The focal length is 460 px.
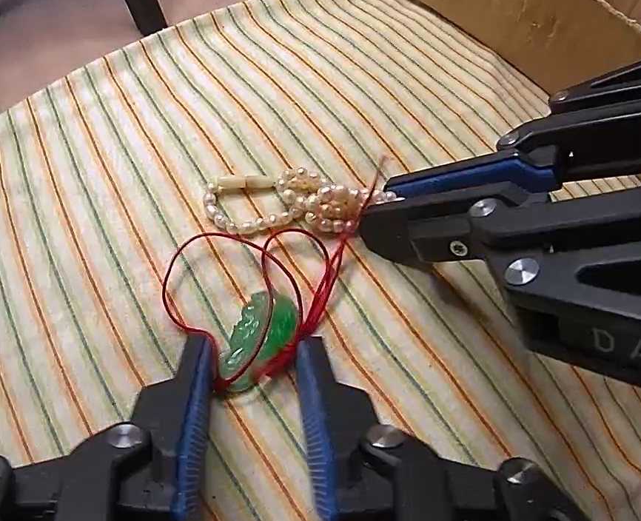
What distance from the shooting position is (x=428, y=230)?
0.121m

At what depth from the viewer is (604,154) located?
0.352ft

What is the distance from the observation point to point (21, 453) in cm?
9.6

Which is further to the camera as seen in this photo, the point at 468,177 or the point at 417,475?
the point at 468,177

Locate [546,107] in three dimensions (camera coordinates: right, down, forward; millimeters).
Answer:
(110, -69, 190)

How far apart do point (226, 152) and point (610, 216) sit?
0.122m

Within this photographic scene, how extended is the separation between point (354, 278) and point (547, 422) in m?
0.076

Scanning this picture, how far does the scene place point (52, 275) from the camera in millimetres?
122

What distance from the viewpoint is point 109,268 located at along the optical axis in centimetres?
12.7

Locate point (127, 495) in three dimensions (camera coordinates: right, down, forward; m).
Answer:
(-0.030, 0.039, 0.062)

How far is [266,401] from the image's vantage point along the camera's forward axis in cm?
11.5

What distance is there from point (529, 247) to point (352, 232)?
0.210 feet

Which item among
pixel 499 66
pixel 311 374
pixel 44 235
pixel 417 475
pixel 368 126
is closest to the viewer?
pixel 417 475

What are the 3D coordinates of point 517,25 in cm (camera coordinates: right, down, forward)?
(9.6, -10.6, 17.8)

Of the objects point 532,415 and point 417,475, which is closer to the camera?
point 417,475

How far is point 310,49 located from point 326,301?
4.66 inches

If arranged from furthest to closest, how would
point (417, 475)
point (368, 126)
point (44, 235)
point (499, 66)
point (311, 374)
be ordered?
point (499, 66) → point (368, 126) → point (44, 235) → point (311, 374) → point (417, 475)

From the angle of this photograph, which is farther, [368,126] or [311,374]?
[368,126]

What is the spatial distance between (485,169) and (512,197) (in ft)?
0.061

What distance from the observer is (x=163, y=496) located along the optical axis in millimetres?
64

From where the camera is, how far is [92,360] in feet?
0.370

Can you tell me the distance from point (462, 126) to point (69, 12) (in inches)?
8.54

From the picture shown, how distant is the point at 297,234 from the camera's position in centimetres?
14.2
